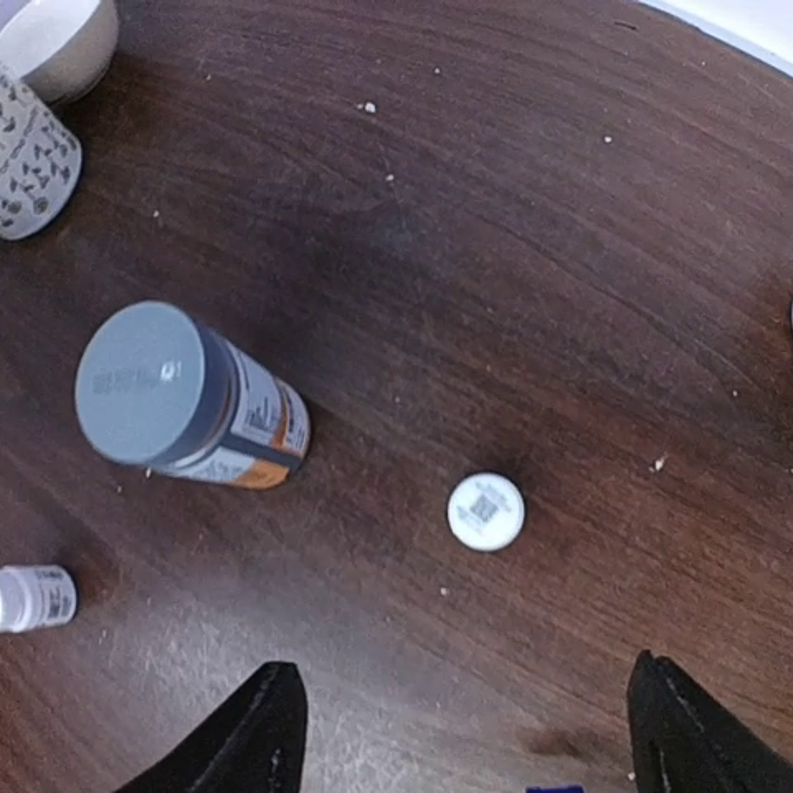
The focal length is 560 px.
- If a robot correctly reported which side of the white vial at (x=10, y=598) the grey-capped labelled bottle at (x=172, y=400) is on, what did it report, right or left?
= right
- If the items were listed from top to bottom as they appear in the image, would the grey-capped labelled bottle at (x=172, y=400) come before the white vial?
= yes
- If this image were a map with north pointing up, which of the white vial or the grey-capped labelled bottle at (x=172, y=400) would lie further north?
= the grey-capped labelled bottle
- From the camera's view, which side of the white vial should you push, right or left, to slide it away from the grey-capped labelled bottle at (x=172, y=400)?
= right
